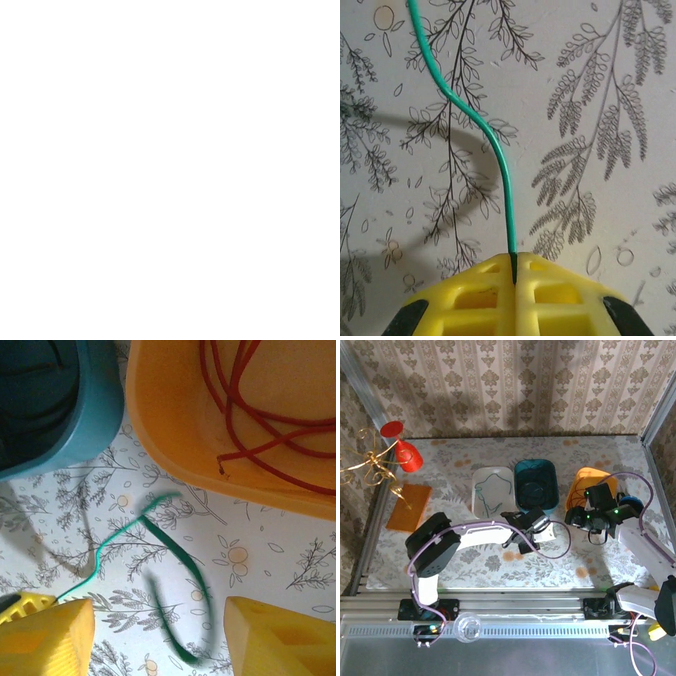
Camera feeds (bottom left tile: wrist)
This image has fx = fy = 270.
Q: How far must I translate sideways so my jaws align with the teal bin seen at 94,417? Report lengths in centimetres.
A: 3.6 cm left.
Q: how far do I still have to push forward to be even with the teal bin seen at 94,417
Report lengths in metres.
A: 0.097 m.
